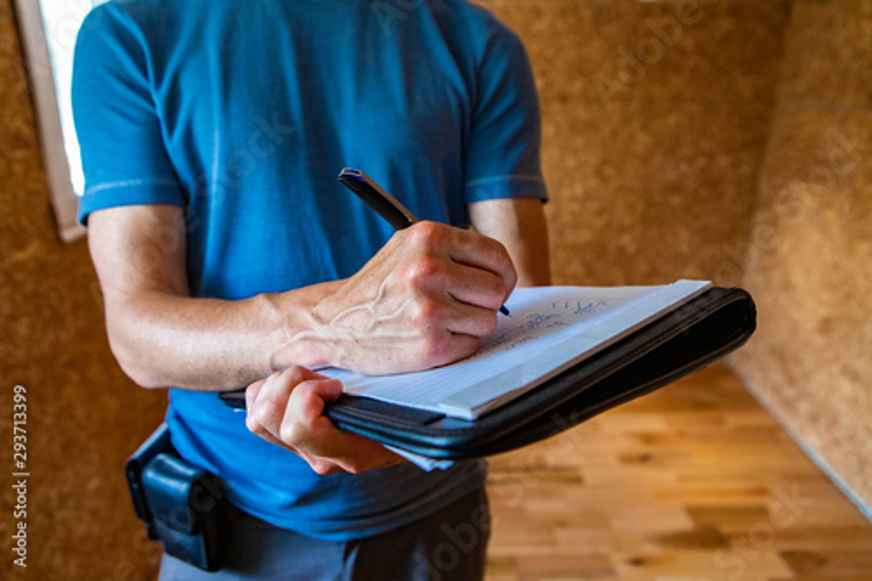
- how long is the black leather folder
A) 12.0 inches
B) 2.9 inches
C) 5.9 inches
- A
